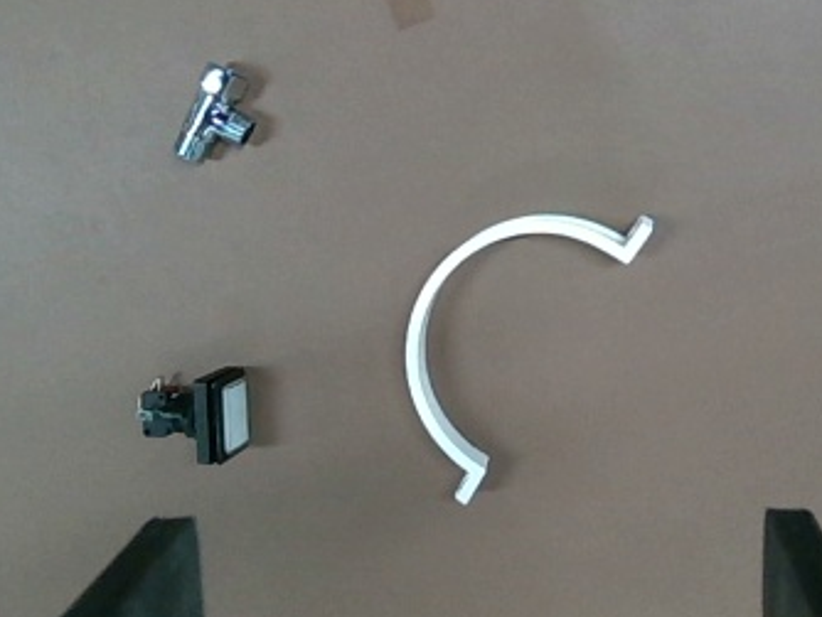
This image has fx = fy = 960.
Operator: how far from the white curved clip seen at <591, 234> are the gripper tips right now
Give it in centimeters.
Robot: Measured from the fingertips, the white curved clip seen at <591, 234> is 38.4 cm away.
